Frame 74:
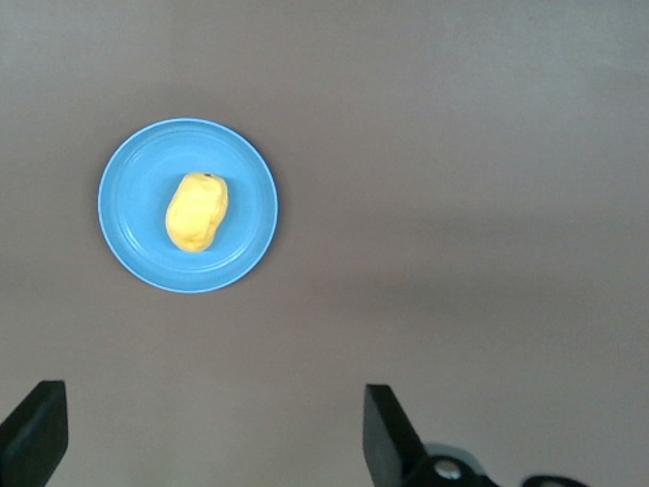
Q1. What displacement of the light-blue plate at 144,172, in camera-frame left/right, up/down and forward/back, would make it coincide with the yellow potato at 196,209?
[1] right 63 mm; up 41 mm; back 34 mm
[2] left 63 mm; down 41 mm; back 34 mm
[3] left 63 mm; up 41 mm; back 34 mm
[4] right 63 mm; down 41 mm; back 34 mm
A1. 4

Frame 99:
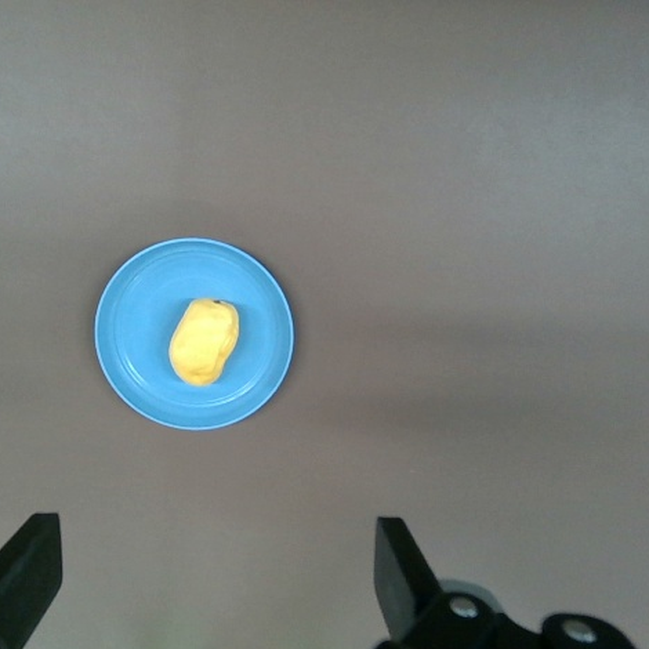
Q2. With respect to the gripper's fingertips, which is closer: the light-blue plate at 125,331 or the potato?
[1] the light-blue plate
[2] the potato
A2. 2

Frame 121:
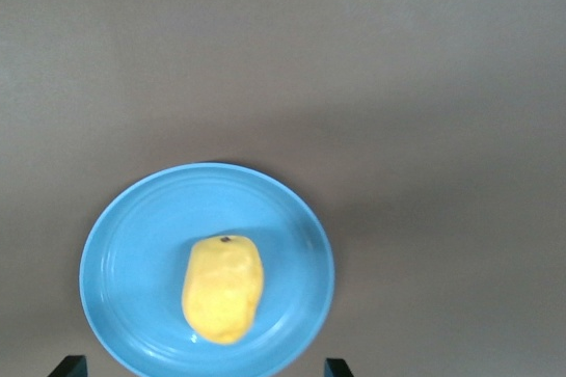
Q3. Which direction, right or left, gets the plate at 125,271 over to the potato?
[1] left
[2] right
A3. 2

